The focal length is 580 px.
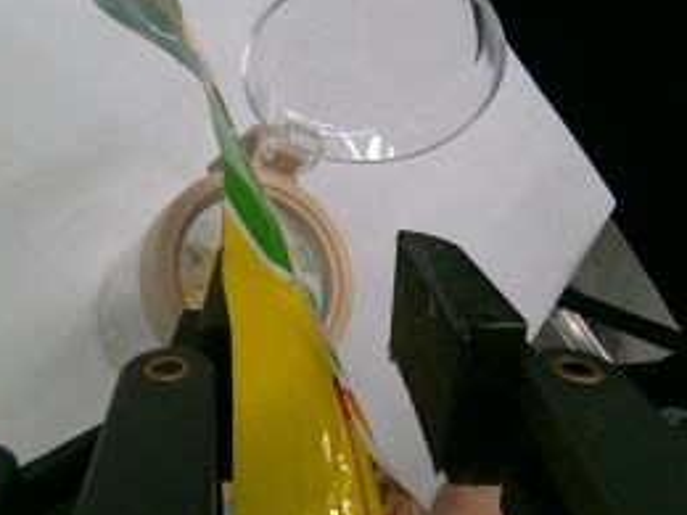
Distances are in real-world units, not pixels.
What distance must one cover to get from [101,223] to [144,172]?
3.5 centimetres

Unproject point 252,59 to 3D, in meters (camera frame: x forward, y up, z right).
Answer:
(0.176, 0.061, -0.028)

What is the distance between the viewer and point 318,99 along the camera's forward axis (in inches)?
8.01

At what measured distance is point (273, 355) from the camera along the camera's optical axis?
0.085 m

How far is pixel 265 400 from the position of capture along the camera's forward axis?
0.078 meters

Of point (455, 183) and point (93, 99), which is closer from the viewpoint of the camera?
point (93, 99)

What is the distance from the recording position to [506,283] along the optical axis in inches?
16.35

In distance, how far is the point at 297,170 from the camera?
22.1cm

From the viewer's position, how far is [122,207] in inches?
10.72

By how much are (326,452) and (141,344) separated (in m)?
0.209

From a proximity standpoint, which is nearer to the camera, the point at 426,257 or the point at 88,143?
the point at 426,257

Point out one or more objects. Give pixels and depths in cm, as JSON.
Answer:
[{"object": "open jar", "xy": [334, 249], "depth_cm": 22.4}]

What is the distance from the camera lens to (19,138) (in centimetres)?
25.2

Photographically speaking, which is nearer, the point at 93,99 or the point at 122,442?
the point at 122,442

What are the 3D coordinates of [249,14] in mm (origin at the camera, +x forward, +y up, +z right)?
(346, 147, -57)

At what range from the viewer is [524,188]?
0.452m

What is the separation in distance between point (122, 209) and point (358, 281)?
141 mm

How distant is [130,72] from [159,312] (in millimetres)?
166
